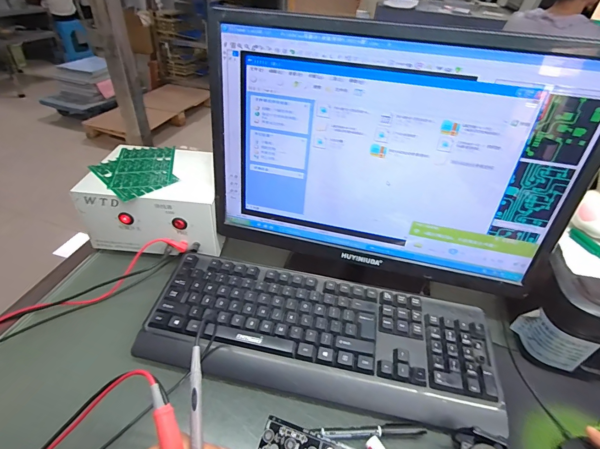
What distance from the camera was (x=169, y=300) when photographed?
0.443 metres

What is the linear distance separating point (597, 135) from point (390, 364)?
0.326m

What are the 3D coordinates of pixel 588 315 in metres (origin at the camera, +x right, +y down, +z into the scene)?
(0.317, 0.100, 0.366)

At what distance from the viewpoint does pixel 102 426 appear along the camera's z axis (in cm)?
33.9

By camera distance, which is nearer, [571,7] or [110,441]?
[110,441]

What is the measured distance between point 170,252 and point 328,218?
249 millimetres

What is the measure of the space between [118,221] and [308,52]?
0.365 m

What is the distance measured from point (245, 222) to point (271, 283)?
97mm

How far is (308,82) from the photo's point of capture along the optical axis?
0.377 m

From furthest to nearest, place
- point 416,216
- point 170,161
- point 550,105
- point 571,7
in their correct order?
point 571,7
point 170,161
point 416,216
point 550,105

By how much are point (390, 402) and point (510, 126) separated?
1.068 ft

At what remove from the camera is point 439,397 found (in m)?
0.374

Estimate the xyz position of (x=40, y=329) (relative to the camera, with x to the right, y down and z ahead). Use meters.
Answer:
(-0.337, 0.137, 0.431)

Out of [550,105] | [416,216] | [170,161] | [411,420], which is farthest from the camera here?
[170,161]

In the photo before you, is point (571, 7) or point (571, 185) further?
point (571, 7)

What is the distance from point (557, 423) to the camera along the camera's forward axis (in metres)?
0.376

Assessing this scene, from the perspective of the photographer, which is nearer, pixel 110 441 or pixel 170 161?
pixel 110 441

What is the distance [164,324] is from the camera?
41.9 cm

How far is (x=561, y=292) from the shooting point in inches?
15.40

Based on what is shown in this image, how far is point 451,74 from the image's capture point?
0.342 metres

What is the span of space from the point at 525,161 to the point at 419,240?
0.146 metres

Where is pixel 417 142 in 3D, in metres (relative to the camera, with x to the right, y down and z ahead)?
(0.134, -0.094, 0.381)

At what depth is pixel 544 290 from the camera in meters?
0.413
